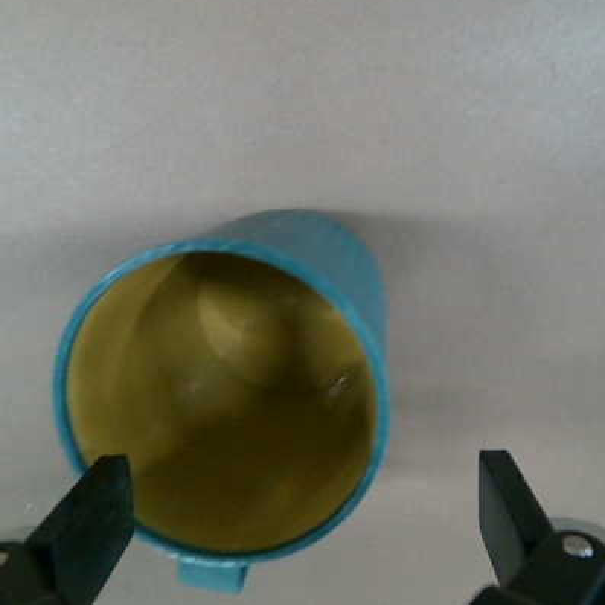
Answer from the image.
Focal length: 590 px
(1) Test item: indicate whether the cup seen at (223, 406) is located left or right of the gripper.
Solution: It's left for the cup seen at (223, 406).
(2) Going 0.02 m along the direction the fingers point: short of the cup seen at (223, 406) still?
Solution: Yes
